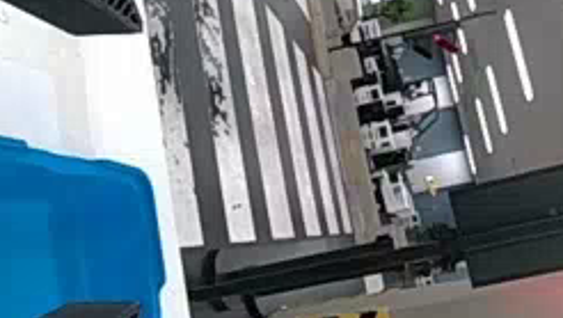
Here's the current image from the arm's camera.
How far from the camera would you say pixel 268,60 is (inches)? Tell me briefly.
Pixel 268,60 lies at roughly 173.4 inches from the camera.

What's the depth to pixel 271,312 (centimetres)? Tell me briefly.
Pixel 271,312 lies at roughly 307.7 centimetres from the camera.

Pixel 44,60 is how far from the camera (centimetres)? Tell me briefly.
The estimated depth of pixel 44,60 from the camera is 53.9 centimetres.

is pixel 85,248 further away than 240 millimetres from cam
yes

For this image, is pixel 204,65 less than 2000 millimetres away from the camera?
no

